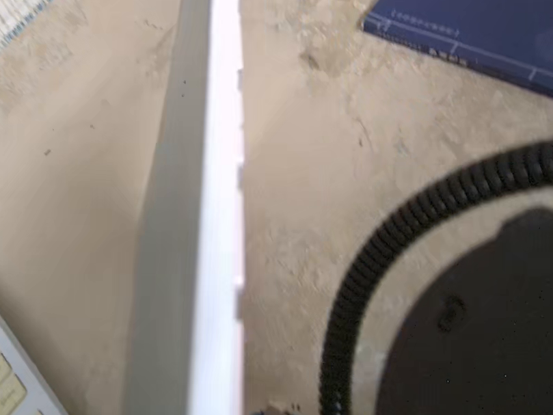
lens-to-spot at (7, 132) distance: 0.33 m
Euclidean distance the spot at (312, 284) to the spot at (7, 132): 0.26 m
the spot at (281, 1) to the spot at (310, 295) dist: 0.22 m
